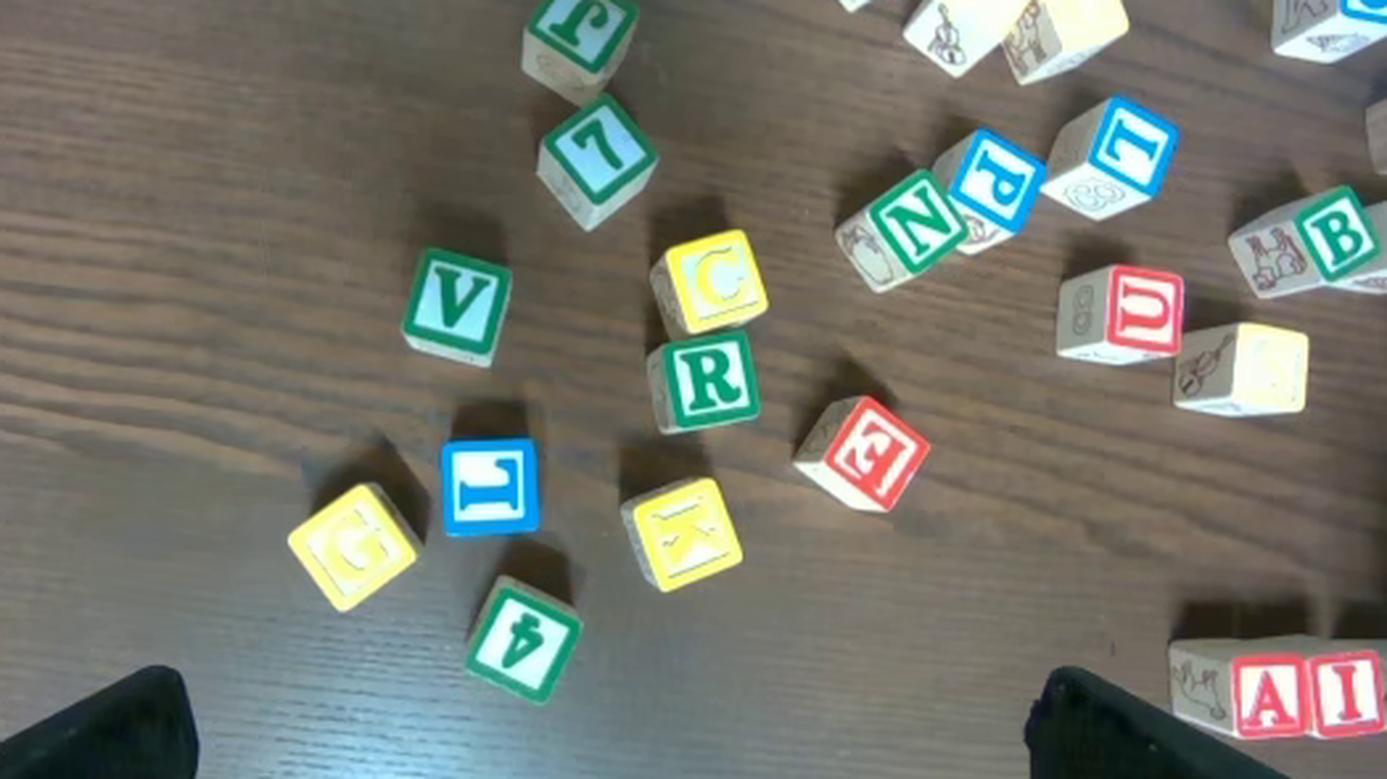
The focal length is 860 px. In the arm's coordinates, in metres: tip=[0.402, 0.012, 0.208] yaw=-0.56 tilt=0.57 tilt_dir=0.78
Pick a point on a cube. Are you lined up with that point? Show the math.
Cube: pixel (352, 545)
Where the gripper would land: (517, 576)
Gap right in the picture ≈ -0.052 m
Gap up in the picture ≈ 0.010 m
Picture right, in the arm's axes = (cos(yaw), sin(yaw)) = (cos(-0.56), sin(-0.56)) = (0.847, -0.531)
Picture up, in the arm's axes = (-sin(yaw), cos(yaw)) = (0.531, 0.847)
Move = gap right * picture right + gap up * picture up = -0.052 * (0.847, -0.531) + 0.010 * (0.531, 0.847) = (-0.039, 0.036) m
Target = tip + move = (0.402, 0.012) + (-0.039, 0.036) = (0.363, 0.048) m
Distance to move = sqrt((-0.039)^2 + 0.036^2) = 0.053 m
Lined up (within 0.02 m)? 0.053 >= 0.02, so no
